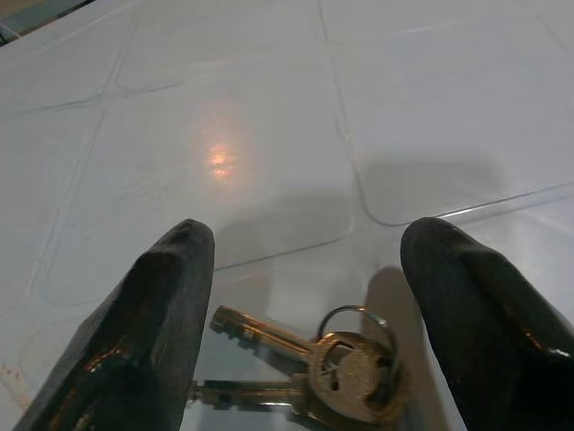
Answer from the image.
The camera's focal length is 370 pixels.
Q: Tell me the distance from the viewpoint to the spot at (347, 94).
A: About 16.8 cm.
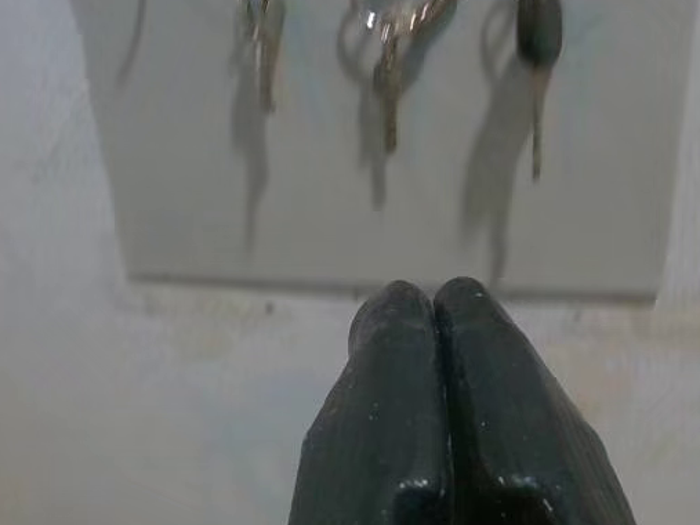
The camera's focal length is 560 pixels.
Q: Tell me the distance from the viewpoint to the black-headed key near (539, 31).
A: About 24.8 cm.
